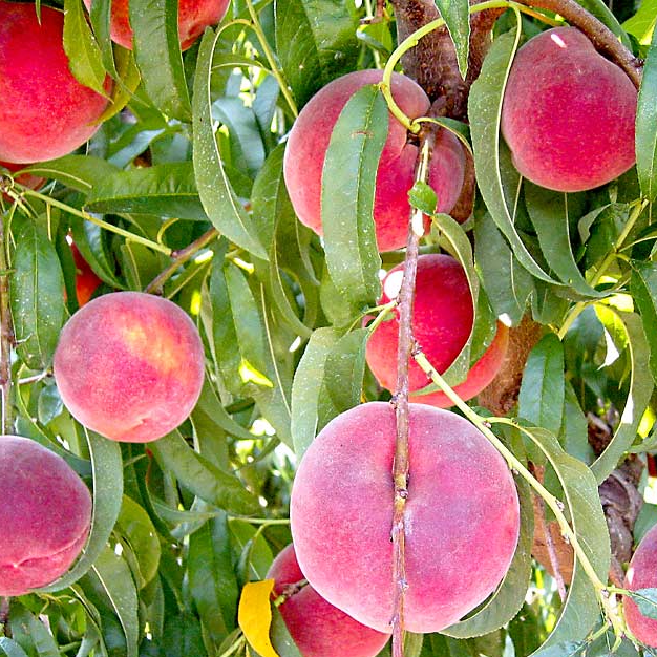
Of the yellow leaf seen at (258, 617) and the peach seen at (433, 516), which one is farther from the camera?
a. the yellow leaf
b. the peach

a. the yellow leaf

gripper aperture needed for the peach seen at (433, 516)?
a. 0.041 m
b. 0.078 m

b. 0.078 m

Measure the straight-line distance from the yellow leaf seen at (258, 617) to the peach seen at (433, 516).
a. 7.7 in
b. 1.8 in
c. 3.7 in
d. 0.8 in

a. 7.7 in

